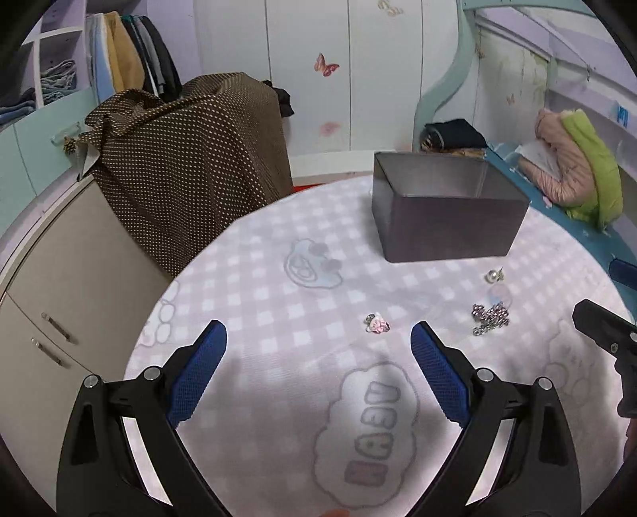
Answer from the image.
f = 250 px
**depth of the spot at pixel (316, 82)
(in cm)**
100.3

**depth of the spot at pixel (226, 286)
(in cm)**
20.3

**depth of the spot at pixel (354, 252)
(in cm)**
22.4

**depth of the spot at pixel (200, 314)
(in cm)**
18.3

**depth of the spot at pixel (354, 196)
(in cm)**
29.7

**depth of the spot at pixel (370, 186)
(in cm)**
31.2

